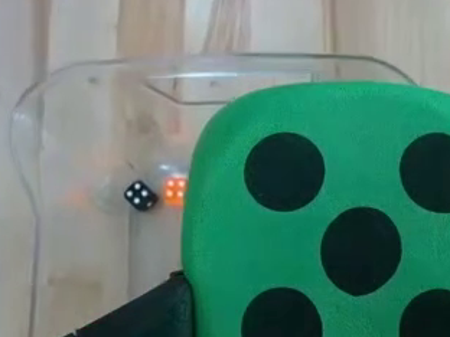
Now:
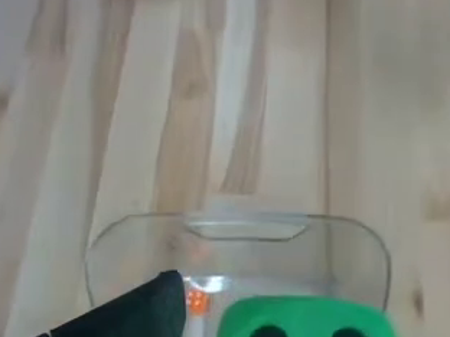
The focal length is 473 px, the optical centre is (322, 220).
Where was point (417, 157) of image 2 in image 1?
[448, 4]
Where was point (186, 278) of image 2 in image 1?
[164, 166]
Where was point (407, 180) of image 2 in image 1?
[436, 33]
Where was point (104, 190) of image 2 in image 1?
[55, 62]
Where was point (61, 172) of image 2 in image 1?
out of view
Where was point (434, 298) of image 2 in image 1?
out of view
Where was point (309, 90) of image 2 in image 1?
out of view
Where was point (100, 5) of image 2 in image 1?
out of view
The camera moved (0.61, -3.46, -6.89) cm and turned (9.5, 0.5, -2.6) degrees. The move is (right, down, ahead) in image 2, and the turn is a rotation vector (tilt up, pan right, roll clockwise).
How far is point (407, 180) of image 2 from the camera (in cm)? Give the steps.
In image 1: (436, 33)
Lens distortion: small
With the camera's turn undone = (436, 33) rotated by (-9.5, -0.5, 2.6) degrees = (432, 124)
Disparity in y = 124 - 180 = -56 px
Pixels from centre = 124 - 220 = -96 px
Depth = (focal length * move down - pixels from centre * move ahead) / disparity = (473 * (-3.46) - (-96) * (-6.89)) / (-56) = (-1636.58 - 661.44) / (-56) = -2298.02 / (-56) = 41.0 cm
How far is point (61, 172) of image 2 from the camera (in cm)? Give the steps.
In image 1: out of view, so can't triangulate
Depth by eye ~ 38.4 cm
